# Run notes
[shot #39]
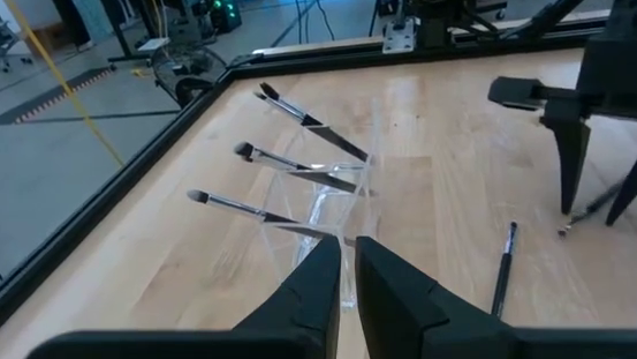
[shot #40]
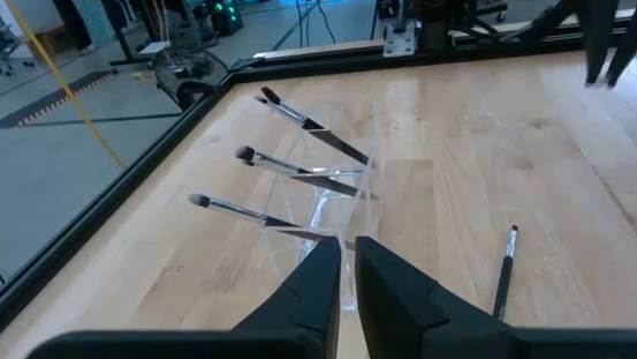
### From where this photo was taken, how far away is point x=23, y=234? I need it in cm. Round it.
187 centimeters

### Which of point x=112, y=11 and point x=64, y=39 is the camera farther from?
point x=64, y=39

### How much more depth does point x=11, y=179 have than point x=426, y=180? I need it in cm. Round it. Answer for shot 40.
206 centimeters

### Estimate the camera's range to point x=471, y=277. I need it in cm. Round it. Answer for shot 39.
26 centimeters

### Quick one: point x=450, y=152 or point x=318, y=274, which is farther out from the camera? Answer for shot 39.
point x=450, y=152

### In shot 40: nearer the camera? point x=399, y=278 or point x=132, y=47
point x=399, y=278

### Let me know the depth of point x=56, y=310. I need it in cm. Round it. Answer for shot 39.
30 centimeters

